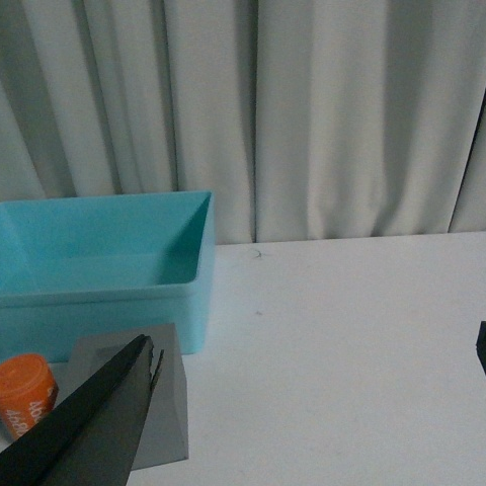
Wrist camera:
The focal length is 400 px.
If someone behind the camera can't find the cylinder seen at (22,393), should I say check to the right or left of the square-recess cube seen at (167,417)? left
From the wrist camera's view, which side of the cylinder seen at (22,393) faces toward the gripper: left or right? right
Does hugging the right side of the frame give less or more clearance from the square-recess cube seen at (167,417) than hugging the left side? more
